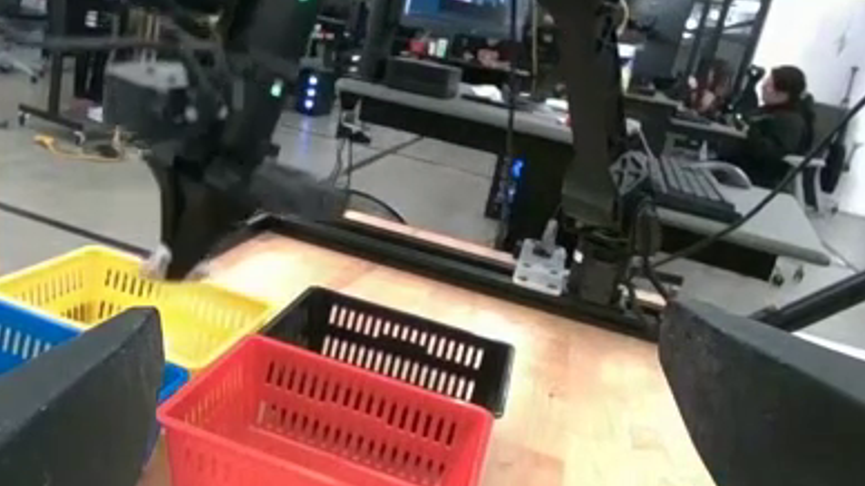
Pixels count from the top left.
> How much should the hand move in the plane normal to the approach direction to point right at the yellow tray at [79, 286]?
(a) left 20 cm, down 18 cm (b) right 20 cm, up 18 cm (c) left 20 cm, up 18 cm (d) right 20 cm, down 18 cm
(a)
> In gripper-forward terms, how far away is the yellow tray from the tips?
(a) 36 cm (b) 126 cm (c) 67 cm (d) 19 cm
(a)
